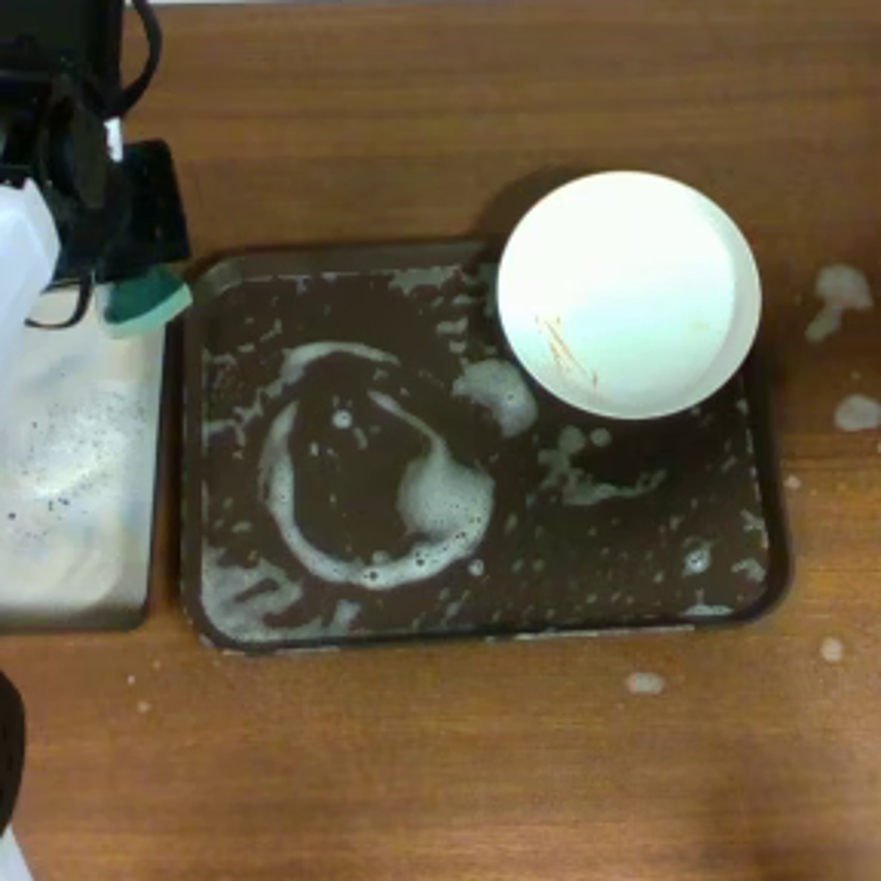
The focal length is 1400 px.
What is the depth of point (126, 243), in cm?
73.9
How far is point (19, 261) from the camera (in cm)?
54.6
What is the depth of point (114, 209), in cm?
68.6
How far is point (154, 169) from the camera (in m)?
0.742
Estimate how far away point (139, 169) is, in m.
0.741
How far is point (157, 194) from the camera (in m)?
0.741
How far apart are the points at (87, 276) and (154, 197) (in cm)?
5.5
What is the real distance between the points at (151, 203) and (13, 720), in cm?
31.3
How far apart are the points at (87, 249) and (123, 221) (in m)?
0.027
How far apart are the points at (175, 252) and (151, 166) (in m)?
0.048
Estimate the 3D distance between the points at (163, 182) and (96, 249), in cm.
6.1
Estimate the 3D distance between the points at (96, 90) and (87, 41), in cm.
2.2
